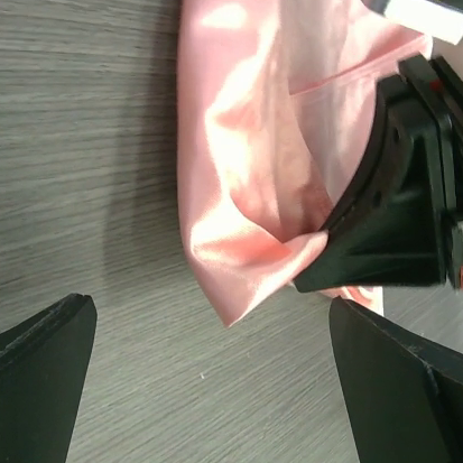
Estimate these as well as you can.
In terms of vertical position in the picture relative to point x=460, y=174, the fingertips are further down.
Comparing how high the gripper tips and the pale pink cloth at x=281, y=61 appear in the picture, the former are lower.
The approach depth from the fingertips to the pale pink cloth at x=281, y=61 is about 15.9 cm.
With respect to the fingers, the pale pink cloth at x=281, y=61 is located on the right.
